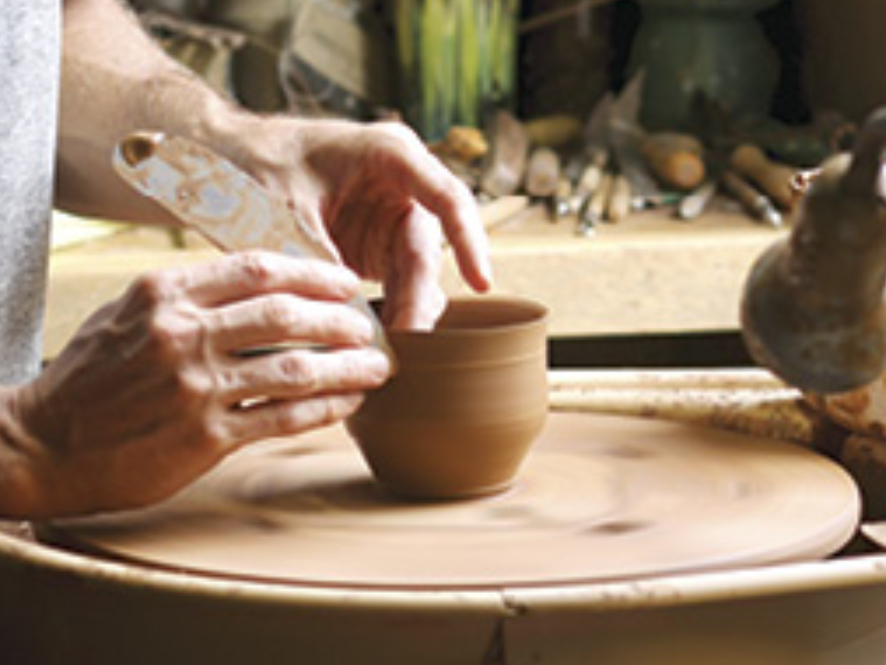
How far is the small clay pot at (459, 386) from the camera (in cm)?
174.9
